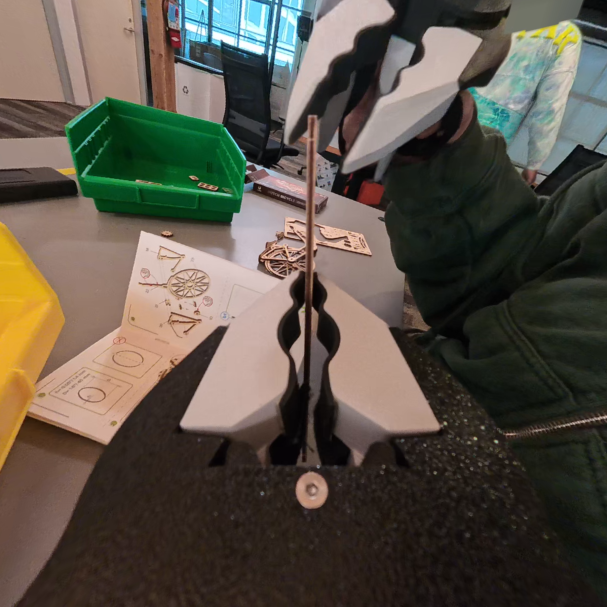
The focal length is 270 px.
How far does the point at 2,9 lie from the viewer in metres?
2.638

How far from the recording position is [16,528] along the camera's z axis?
0.139m

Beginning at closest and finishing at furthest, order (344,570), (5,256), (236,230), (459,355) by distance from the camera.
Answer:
(344,570)
(5,256)
(459,355)
(236,230)

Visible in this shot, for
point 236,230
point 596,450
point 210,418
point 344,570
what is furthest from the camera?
point 236,230

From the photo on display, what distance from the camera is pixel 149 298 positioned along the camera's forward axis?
0.237 metres

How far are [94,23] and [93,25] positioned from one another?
2.9cm

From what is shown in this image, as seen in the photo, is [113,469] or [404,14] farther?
[404,14]

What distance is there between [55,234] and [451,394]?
16.93 inches

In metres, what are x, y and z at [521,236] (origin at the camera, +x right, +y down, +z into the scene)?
(0.189, -0.058, 0.230)

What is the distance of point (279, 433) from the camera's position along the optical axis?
0.073 m

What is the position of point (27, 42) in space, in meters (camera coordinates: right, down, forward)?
(-2.888, -2.731, 2.878)

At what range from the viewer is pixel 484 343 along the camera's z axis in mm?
212

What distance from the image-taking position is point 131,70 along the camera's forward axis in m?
3.943

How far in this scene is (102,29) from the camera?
3.417 metres

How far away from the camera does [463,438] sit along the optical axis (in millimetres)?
62

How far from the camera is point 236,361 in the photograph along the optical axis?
82 millimetres

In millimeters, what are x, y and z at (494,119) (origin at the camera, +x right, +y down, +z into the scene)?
(767, -739, 1071)

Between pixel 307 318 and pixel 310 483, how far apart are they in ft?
0.262

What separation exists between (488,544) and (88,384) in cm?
23.9

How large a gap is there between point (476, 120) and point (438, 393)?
22.2cm

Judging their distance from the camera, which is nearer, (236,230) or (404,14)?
(404,14)

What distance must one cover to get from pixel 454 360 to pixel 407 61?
21.9 centimetres
